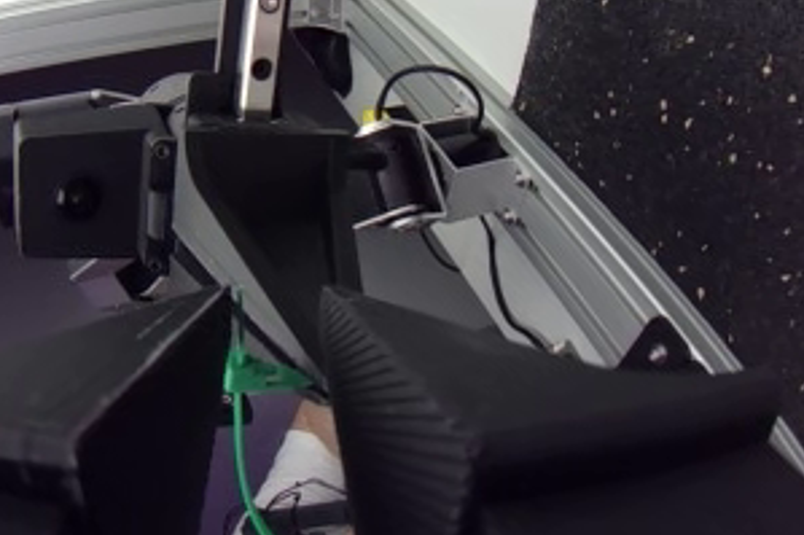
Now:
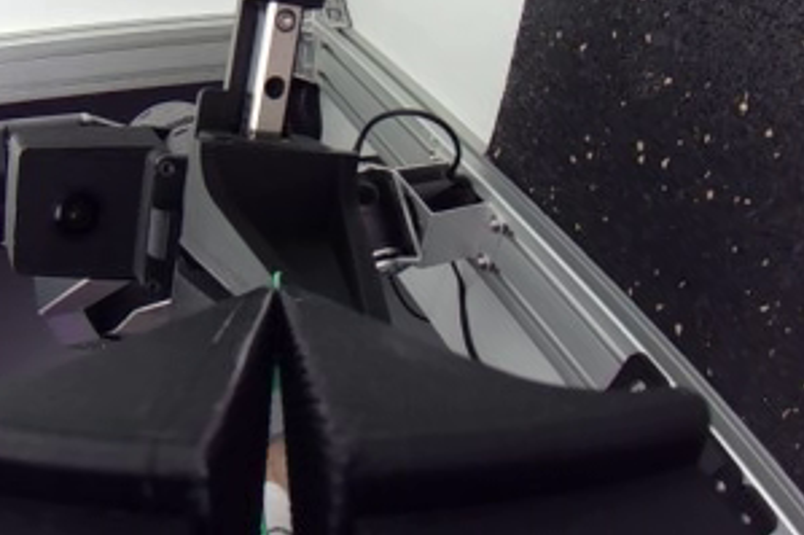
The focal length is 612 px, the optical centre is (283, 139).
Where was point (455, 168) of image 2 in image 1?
[480, 121]
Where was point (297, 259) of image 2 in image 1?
[277, 243]
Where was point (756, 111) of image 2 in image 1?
[780, 75]
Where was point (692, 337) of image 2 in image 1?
[714, 302]
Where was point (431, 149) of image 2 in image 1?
[457, 101]
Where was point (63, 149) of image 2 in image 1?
[62, 136]
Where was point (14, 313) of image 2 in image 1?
[49, 279]
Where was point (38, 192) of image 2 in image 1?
[40, 178]
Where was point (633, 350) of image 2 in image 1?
[655, 313]
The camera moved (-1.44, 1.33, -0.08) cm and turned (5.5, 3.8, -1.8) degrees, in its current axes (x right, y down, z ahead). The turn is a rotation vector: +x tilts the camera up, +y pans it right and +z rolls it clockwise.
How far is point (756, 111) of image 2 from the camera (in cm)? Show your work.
In image 1: (780, 75)
Lens distortion: too large to triangulate
Depth ≈ 25.8 cm
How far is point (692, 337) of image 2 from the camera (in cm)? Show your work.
In image 1: (714, 302)
Lens distortion: too large to triangulate
Depth ≈ 30.7 cm
